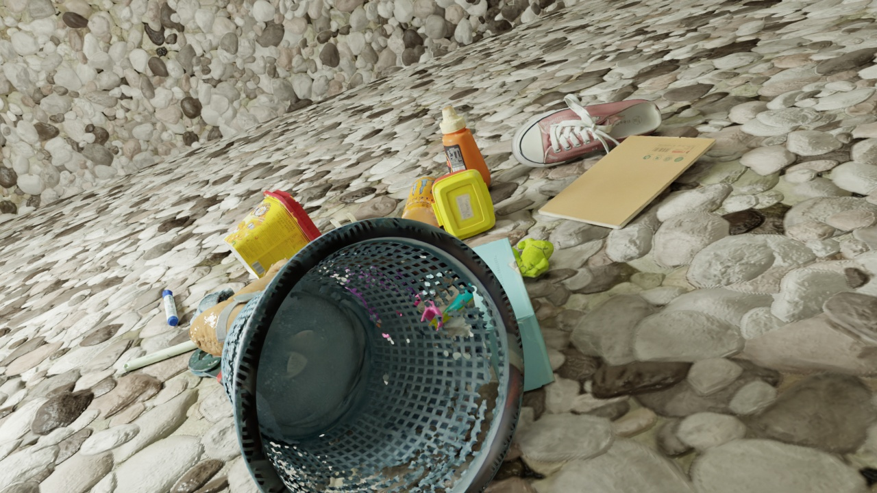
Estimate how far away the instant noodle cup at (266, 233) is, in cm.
103.4
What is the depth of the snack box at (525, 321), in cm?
61.6
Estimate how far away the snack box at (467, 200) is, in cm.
90.8
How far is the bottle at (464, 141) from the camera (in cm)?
102.2
